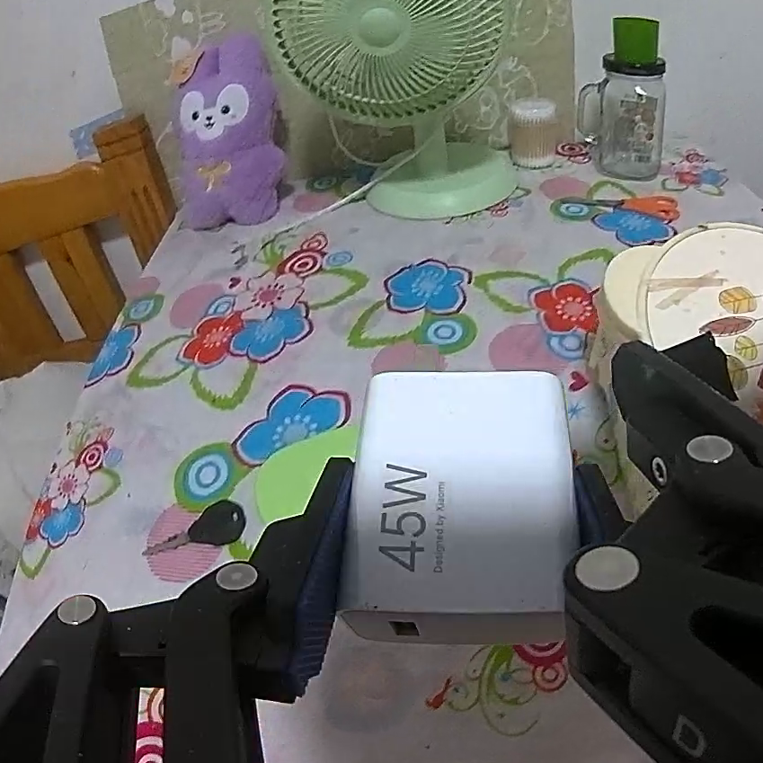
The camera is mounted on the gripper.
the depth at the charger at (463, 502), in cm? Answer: 10.0 centimetres.
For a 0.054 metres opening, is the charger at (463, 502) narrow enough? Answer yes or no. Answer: Yes.
